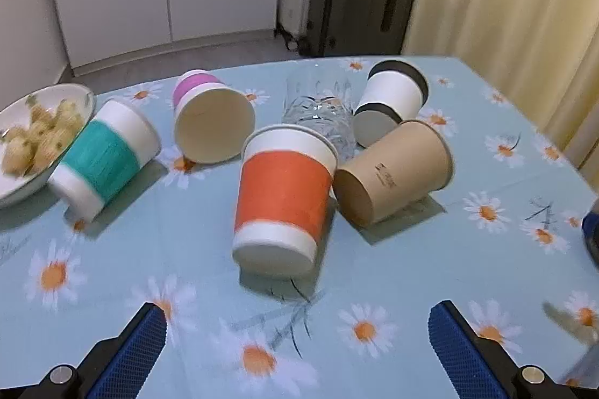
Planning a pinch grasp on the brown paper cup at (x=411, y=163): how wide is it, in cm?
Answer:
approximately 5.5 cm
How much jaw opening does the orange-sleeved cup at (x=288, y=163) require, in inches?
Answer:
approximately 2.3 in
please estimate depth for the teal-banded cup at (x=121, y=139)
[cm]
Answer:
approximately 23.7 cm
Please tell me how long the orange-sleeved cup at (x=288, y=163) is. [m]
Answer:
approximately 0.107 m
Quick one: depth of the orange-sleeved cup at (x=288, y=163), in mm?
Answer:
approximately 220 mm
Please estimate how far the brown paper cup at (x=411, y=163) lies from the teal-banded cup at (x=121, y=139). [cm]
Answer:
approximately 23.2 cm
